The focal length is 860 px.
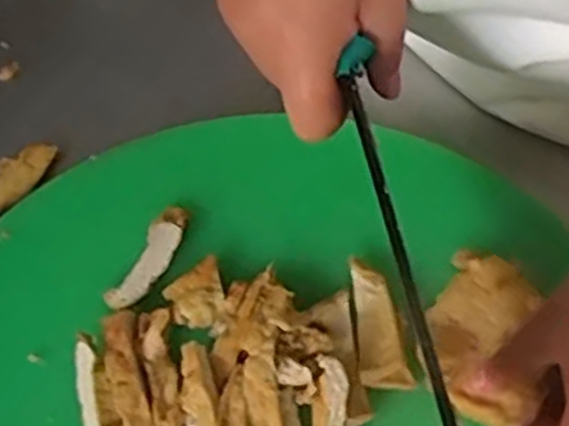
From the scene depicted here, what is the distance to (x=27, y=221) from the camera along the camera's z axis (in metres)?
0.457

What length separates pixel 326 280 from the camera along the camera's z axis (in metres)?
0.438

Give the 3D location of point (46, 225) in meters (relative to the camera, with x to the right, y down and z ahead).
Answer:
(-0.123, 0.007, 0.455)

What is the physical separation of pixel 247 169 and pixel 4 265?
0.134 meters

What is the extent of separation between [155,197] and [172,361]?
86mm

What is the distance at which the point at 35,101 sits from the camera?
20.27 inches

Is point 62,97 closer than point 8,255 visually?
No

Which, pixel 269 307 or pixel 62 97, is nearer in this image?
pixel 269 307

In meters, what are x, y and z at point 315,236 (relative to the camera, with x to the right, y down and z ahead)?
(0.017, 0.012, 0.442)

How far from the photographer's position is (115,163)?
460 millimetres

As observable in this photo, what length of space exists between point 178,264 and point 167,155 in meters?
0.060

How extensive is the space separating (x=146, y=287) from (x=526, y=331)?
18.9 cm

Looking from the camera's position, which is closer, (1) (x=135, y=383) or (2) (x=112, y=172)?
(1) (x=135, y=383)

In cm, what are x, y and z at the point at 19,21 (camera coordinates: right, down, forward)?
(-16.1, -11.7, 53.5)

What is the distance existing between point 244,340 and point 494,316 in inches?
4.86

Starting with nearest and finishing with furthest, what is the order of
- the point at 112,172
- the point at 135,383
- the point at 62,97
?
the point at 135,383, the point at 112,172, the point at 62,97

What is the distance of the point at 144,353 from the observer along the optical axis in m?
0.422

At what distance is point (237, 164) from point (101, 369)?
12.3 cm

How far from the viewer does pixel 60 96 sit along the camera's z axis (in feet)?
1.677

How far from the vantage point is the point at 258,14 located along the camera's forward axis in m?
0.321

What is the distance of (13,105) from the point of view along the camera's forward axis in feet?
1.694

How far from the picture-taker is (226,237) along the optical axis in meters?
0.440

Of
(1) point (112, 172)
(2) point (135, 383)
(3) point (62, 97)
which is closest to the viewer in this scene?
(2) point (135, 383)
